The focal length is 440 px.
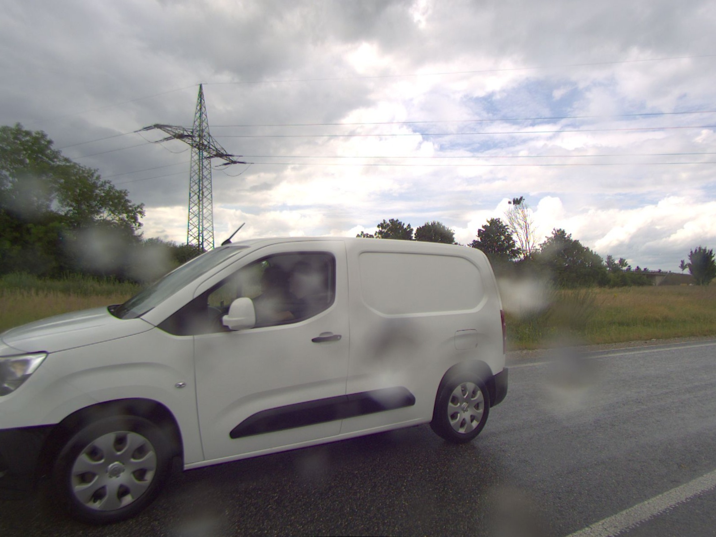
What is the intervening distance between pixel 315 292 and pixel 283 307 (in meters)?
0.28

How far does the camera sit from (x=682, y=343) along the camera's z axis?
10.2 m

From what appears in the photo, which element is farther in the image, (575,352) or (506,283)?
(575,352)

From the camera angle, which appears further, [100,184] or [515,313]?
[100,184]

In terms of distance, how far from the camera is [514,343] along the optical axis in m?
4.25

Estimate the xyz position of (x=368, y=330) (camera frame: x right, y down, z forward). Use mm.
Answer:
(85, 460, 3420)

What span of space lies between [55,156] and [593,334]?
4147 cm

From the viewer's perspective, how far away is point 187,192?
5422cm

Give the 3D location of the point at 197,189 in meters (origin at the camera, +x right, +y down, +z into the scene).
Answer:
(-20.44, -9.57, 55.93)

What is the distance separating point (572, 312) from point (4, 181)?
44.4m

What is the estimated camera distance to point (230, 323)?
3.00 m

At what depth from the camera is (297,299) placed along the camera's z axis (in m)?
3.24

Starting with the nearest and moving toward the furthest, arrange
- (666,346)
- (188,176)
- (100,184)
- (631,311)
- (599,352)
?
(599,352)
(666,346)
(631,311)
(100,184)
(188,176)

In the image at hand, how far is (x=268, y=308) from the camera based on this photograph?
124 inches

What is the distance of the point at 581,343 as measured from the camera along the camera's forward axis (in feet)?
34.0

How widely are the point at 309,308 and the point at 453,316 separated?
136 centimetres

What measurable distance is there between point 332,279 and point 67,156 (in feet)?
141

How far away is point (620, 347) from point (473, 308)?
283 inches

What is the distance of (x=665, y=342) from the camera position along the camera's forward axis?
1037 centimetres

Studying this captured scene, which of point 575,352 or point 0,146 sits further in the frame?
point 0,146

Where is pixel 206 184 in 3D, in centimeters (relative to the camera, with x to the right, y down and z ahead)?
(-1898, -1007, 5517)

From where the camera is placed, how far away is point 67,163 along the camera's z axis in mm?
35743

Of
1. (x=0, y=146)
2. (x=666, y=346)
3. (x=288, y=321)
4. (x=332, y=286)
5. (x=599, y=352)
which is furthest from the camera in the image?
(x=0, y=146)
